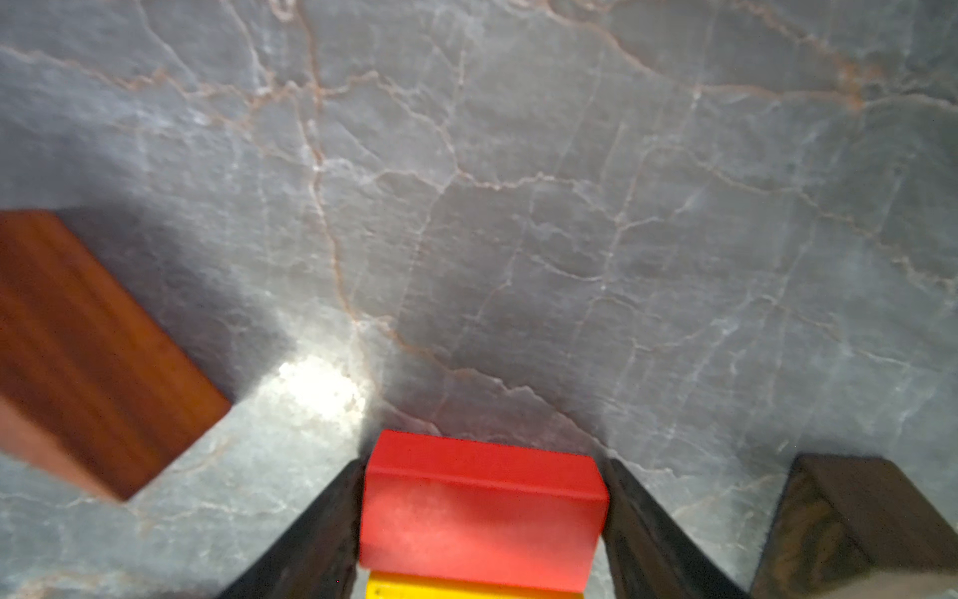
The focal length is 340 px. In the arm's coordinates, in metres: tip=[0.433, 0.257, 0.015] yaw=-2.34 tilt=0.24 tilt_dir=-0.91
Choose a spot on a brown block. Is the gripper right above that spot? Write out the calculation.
Brown block: at (108, 402)
Where the gripper would land: (480, 485)
Offset right in the image ≈ -0.077 m
Offset up in the image ≈ 0.034 m
Image right, in the arm's axes = (cos(yaw), sin(yaw)) = (cos(-2.34), sin(-2.34)) = (-0.696, -0.718)
Image up, in the arm's axes = (-sin(yaw), cos(yaw)) = (0.718, -0.696)
Move = offset right * image right + offset up * image up = -0.077 * (-0.696, -0.718) + 0.034 * (0.718, -0.696) = (0.078, 0.032) m
New position = tip + move = (0.433, 0.257) + (0.078, 0.032) = (0.511, 0.289) m
Length of the move = sqrt(0.078^2 + 0.032^2) = 0.084 m
Lined up (within 0.02 m)? 0.084 >= 0.02, so no
